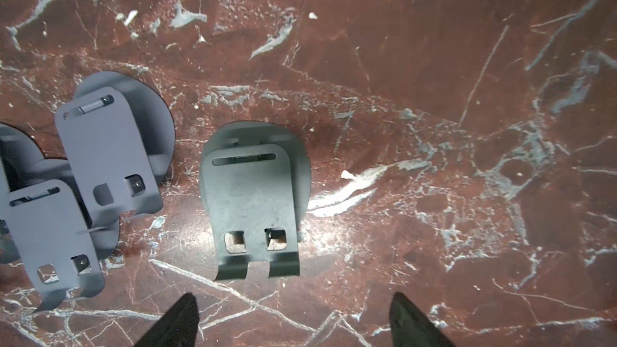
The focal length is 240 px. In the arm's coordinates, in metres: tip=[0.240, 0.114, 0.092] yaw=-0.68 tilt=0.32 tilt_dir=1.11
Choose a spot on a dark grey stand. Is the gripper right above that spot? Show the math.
Dark grey stand: at (254, 209)
Spot straight below the gripper: (300, 225)
Offset right in the picture: about -0.031 m
Offset up in the picture: about 0.014 m
Picture right, in the arm's axes = (cos(yaw), sin(yaw)) = (cos(-0.68), sin(-0.68)) = (0.778, -0.629)
Picture up, in the arm's axes = (-sin(yaw), cos(yaw)) = (0.629, 0.778)
Move = offset right * picture right + offset up * picture up = -0.031 * (0.778, -0.629) + 0.014 * (0.629, 0.778) = (-0.015, 0.030) m
New position = tip + move = (0.240, 0.114) + (-0.015, 0.030) = (0.225, 0.144) m
Distance to move = sqrt((-0.015)^2 + 0.030^2) = 0.034 m
Lined up (within 0.02 m)? 0.034 >= 0.02, so no
